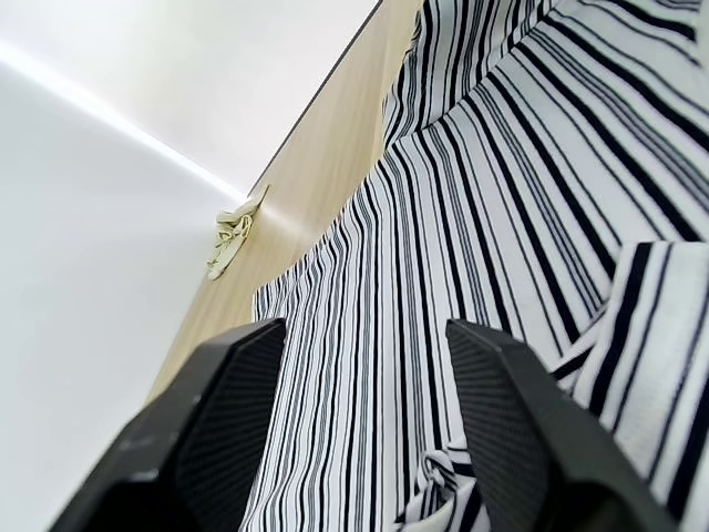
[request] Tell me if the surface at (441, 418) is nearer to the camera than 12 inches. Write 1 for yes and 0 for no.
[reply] 1
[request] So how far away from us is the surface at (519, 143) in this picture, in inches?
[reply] 6.6 inches
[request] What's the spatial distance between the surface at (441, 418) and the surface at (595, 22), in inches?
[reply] 8.0 inches
